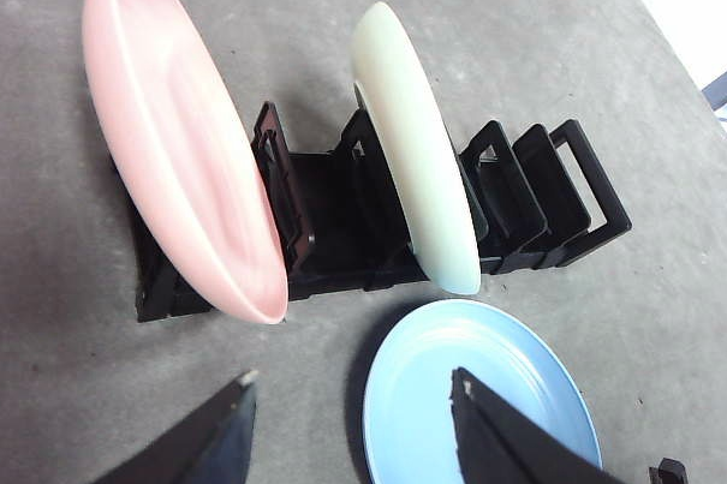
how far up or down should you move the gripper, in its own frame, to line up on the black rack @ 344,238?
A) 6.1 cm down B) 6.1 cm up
A
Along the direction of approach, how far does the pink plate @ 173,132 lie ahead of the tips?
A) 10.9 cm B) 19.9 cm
B
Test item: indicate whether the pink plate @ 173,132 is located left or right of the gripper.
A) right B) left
B
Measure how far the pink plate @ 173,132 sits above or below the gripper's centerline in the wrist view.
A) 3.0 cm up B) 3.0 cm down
A
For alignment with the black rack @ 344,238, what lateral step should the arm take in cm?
0.9 cm left.
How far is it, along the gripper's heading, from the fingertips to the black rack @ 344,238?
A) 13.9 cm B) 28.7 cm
B
